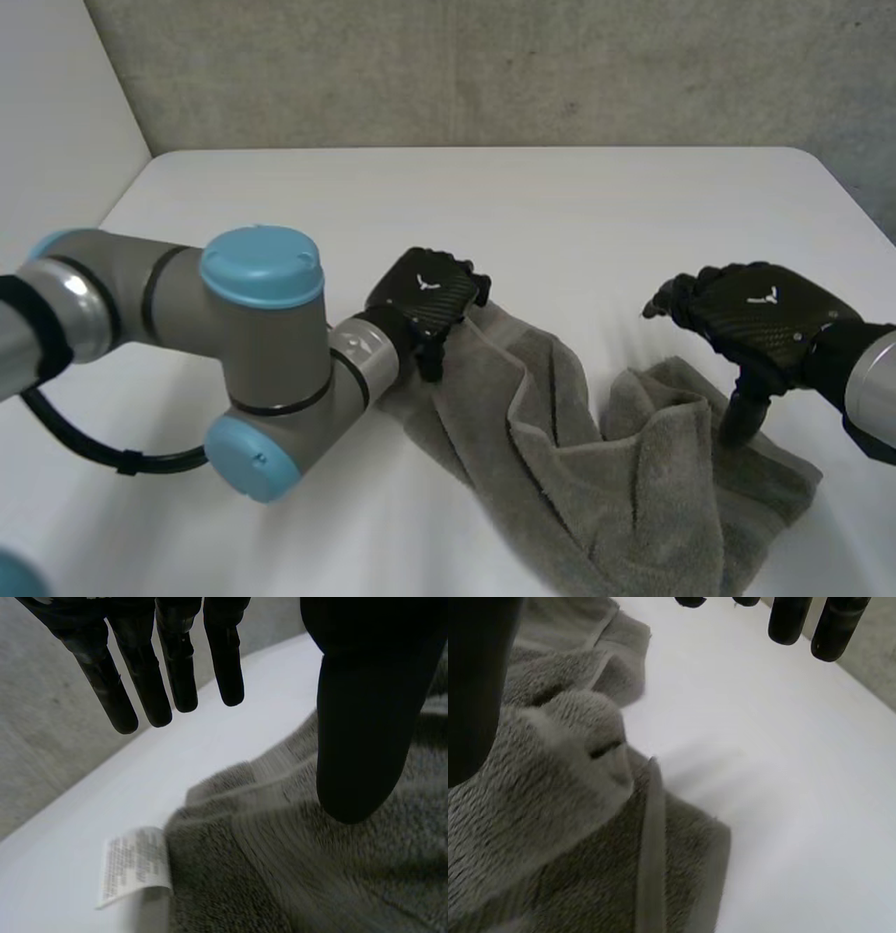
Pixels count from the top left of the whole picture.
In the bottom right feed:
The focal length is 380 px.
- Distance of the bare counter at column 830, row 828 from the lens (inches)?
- Around 13.8 in.
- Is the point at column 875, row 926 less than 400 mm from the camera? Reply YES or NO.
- YES
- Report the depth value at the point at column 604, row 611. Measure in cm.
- Depth: 39.0 cm.
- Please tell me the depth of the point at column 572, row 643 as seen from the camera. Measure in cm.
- Around 34.1 cm.
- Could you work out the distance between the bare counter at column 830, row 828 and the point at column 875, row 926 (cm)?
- About 8.5 cm.
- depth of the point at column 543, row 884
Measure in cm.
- The point at column 543, row 884 sits about 19.3 cm away.
